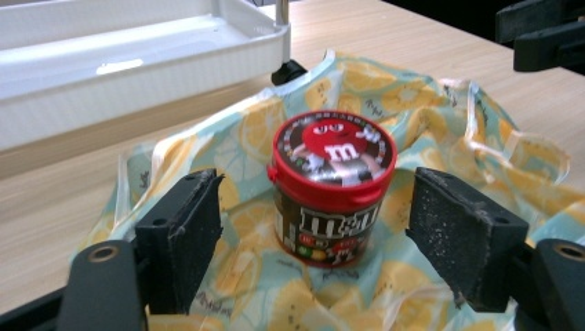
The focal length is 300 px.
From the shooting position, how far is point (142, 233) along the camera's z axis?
65 millimetres

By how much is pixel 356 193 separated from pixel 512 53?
47.9 cm

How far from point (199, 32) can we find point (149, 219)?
1.140 feet

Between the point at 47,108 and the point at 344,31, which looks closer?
the point at 47,108

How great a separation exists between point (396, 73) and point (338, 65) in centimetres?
5.1

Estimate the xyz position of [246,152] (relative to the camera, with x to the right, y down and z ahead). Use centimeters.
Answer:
(-2.7, -0.8, 17.4)

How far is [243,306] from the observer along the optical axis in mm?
139

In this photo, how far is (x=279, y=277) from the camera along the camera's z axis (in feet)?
0.473

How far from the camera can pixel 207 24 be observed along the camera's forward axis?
1.230 ft

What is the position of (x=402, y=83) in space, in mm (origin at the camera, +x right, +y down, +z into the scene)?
(87, -65, 237)

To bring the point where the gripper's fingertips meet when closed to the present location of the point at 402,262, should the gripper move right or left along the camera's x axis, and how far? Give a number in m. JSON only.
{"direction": "right", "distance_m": 0.044}

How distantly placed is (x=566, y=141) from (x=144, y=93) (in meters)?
0.397

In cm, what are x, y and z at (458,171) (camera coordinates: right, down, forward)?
(11.6, 0.4, 20.7)

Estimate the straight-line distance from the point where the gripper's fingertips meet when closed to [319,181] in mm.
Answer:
22

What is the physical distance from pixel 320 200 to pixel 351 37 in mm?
410

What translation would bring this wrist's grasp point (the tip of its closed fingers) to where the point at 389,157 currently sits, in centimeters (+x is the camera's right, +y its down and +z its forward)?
(3.8, -1.1, 3.3)

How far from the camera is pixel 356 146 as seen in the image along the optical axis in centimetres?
14.9

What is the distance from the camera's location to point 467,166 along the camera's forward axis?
0.663 feet

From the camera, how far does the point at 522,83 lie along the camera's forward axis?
38.6 cm

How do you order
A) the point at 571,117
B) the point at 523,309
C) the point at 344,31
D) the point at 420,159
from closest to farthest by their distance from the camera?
the point at 523,309 < the point at 420,159 < the point at 571,117 < the point at 344,31

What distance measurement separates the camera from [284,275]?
0.480 ft

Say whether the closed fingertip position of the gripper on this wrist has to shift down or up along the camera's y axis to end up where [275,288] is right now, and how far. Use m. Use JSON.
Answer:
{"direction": "down", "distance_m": 0.050}

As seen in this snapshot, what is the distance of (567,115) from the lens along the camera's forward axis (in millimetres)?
333

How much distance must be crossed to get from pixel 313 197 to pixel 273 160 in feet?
0.093

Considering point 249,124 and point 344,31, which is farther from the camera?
point 344,31

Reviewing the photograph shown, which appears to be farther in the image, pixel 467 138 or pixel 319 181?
pixel 467 138

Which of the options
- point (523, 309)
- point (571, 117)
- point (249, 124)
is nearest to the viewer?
point (523, 309)
